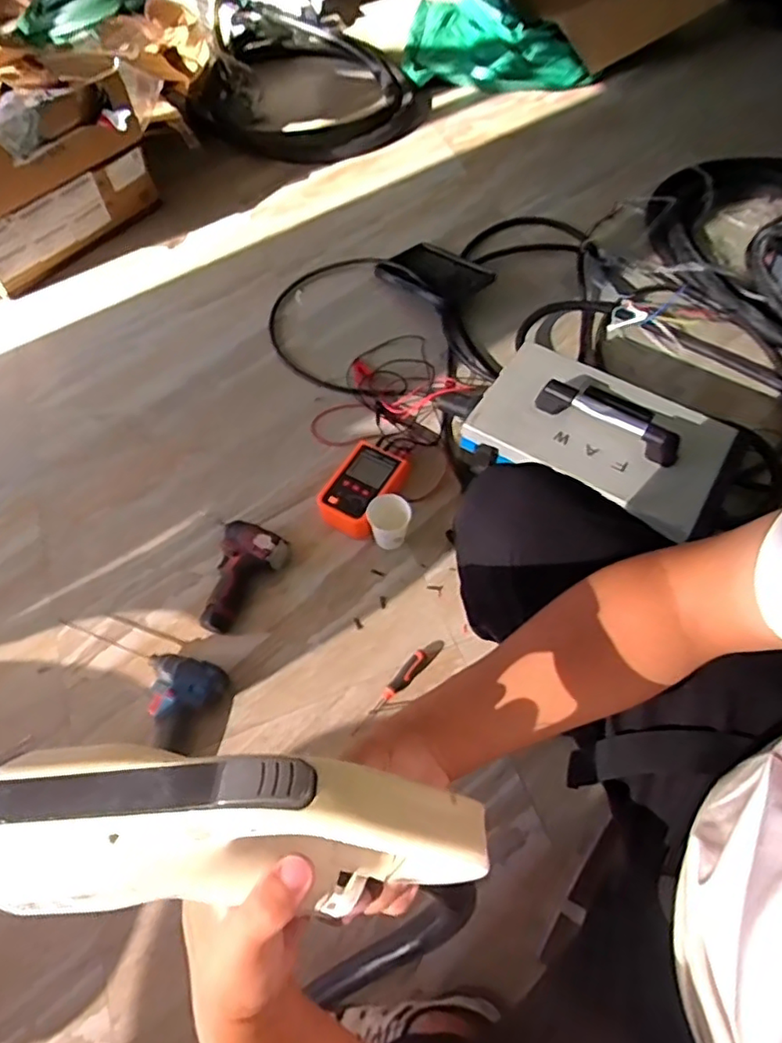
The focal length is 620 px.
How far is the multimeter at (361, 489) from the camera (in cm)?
111.2
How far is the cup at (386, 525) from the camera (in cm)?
107.6
